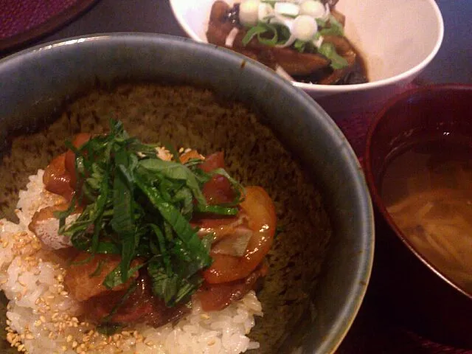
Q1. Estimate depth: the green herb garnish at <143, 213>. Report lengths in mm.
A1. 243 mm

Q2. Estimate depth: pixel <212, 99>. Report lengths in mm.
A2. 279 mm

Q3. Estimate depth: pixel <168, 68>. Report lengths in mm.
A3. 273 mm

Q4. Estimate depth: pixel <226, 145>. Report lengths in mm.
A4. 292 mm

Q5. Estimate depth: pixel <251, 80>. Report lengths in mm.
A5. 265 mm

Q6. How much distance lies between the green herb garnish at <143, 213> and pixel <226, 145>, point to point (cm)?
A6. 6.4 cm

